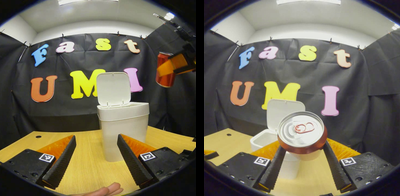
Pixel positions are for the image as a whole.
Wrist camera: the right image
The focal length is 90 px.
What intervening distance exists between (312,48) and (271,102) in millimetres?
817

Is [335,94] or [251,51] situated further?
[251,51]

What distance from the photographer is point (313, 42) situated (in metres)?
0.84

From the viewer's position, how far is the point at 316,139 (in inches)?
3.50

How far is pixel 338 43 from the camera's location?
0.82 meters

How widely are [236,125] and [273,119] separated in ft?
2.35

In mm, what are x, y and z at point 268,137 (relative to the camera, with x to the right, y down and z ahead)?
(-180, 232, 388)

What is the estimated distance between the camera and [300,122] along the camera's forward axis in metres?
0.11

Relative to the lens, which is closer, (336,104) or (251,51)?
(336,104)

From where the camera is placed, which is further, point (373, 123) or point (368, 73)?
point (368, 73)

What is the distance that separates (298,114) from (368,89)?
3.057 ft

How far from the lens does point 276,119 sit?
426 mm

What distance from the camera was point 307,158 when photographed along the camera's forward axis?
4.10 inches

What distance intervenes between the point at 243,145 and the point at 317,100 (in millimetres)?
829

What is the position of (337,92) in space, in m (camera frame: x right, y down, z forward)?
(0.329, -0.064, 0.758)

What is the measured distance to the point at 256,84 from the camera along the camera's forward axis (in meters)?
0.80

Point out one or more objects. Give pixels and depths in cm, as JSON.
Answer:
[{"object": "smooth red can", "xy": [302, 133], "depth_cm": 9.7}]

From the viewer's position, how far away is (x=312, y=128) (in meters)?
0.10
